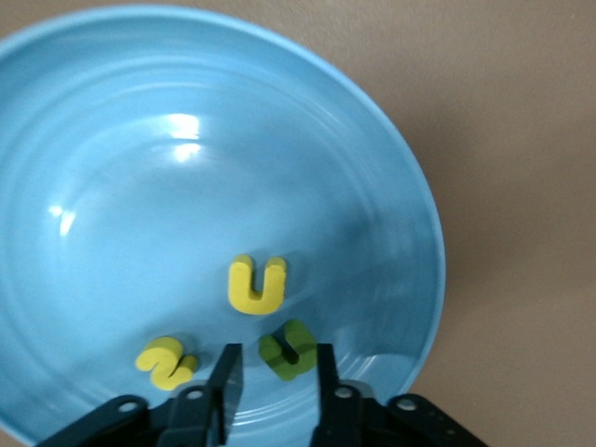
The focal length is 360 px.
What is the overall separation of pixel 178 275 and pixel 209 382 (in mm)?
49

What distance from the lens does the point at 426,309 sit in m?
0.145

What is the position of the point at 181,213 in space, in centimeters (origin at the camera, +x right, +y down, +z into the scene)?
(-4.9, -0.6, 14.7)

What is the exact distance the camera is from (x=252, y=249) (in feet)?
0.498

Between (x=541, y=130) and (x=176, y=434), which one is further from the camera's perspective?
(x=541, y=130)

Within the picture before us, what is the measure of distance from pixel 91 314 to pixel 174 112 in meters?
0.096

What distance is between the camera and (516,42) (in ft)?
0.448

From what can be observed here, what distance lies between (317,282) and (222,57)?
9.5cm

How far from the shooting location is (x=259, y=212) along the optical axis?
0.483ft

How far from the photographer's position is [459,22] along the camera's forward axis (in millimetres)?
134

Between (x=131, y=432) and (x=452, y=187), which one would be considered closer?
(x=131, y=432)

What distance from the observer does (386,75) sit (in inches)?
5.47

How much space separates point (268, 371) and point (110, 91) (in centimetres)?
13.4

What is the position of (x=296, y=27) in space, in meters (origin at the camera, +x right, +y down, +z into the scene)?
(-0.002, -0.074, 0.133)

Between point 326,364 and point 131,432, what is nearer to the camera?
point 131,432

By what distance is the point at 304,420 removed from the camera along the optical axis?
171 mm

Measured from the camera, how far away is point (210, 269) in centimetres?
15.4
